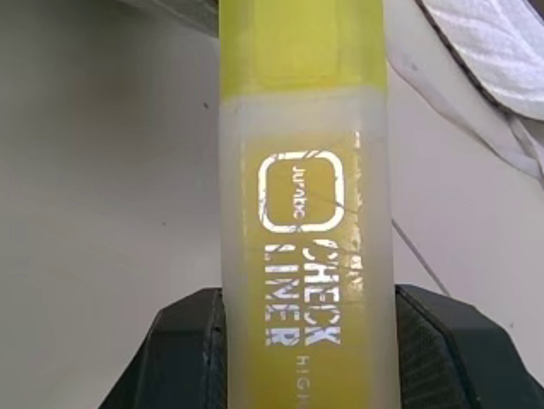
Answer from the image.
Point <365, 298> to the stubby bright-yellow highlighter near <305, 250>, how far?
0.010 m.
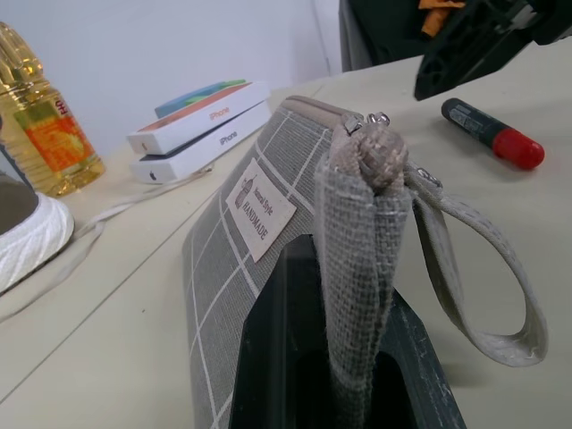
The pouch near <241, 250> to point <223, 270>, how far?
0.014 m.
